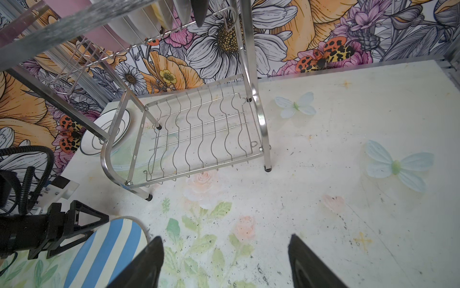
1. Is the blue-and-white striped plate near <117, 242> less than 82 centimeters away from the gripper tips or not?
Yes
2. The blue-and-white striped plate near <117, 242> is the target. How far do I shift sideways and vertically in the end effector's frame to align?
Left 25.1 centimeters; down 25.2 centimeters
